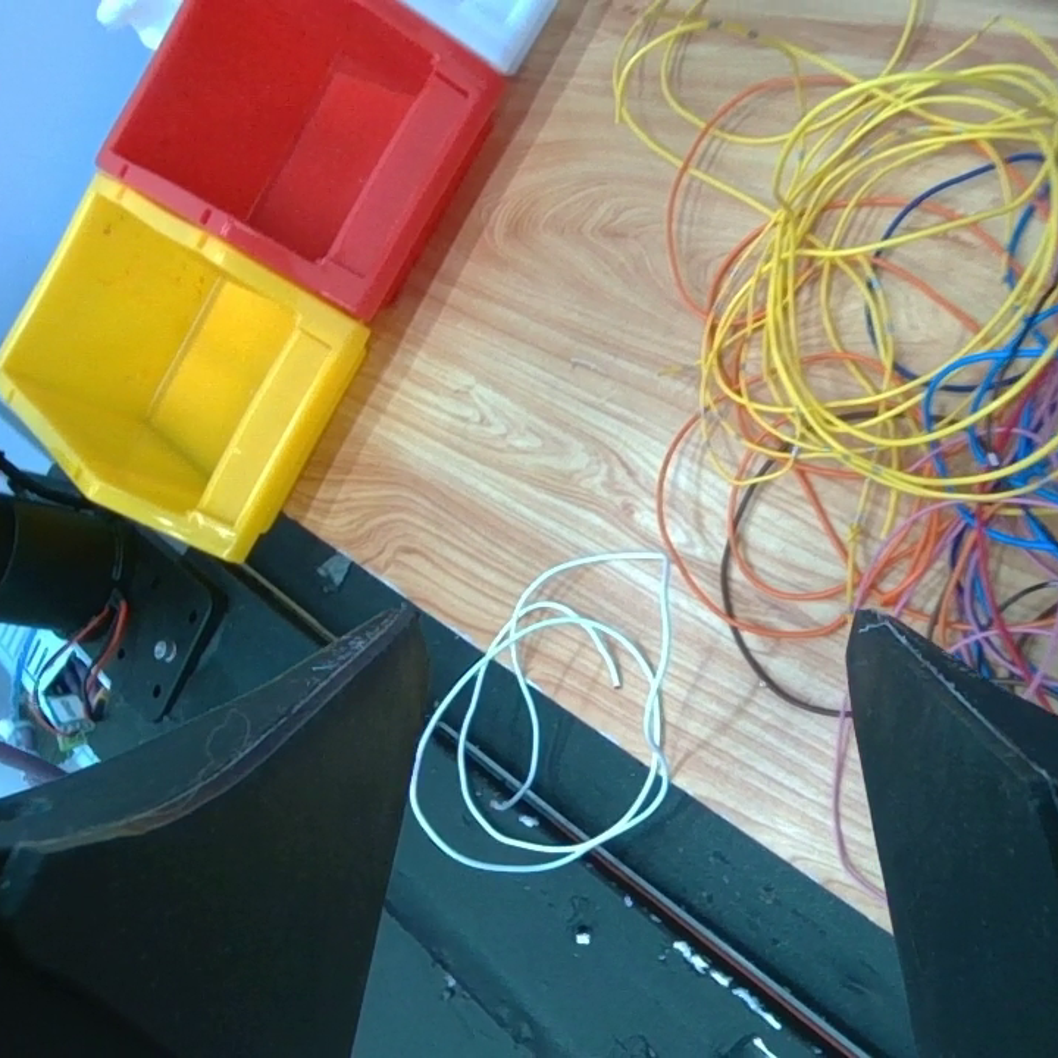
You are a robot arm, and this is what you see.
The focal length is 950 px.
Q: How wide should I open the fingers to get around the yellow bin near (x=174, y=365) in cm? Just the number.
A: 12.2
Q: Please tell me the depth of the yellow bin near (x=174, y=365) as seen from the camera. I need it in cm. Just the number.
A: 52.1
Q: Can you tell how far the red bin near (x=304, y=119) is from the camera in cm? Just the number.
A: 51.9
